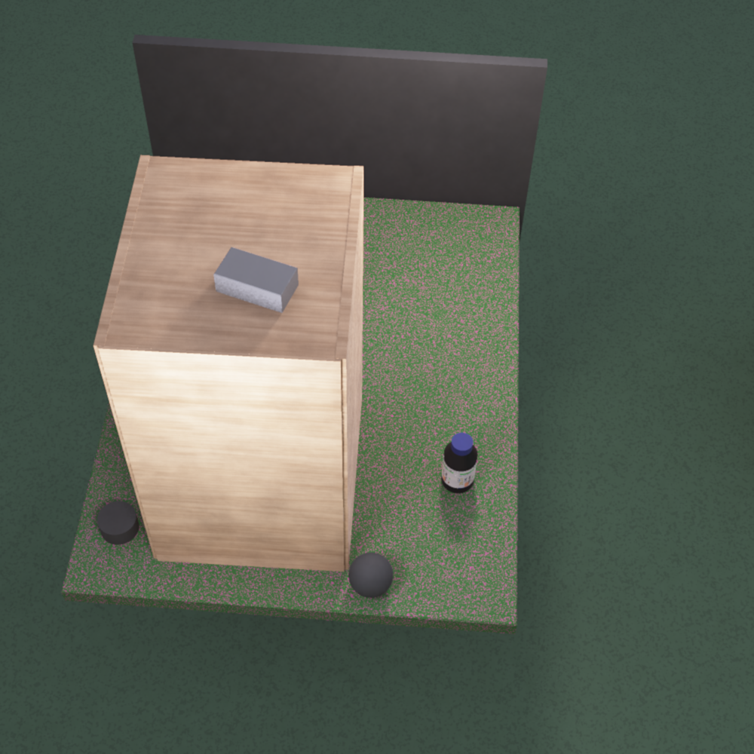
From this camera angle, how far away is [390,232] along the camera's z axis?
205.0cm

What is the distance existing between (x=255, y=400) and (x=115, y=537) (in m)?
0.439

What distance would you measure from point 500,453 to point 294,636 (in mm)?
963

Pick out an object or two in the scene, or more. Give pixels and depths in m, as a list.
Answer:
- ball (370,574): 1.606 m
- cap (118,522): 1.680 m

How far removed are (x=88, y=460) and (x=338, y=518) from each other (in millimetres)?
1414

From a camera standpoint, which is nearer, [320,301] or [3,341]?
[320,301]

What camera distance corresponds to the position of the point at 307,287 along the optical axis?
52.96 inches

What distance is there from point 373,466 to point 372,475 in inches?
0.62

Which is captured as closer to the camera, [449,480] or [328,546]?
[328,546]

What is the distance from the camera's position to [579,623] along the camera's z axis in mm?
2598

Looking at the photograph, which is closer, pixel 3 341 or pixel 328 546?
pixel 328 546

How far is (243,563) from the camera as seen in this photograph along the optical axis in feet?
5.480

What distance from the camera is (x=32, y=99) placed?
3.559 metres

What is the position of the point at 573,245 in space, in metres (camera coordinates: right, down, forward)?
(0.525, -0.352, 3.245)

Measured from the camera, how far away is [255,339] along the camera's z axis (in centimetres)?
130.1

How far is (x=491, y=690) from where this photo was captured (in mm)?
2506

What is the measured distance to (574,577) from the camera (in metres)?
2.661

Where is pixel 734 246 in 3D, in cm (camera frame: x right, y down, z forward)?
(95.7, -34.8, 325.0)
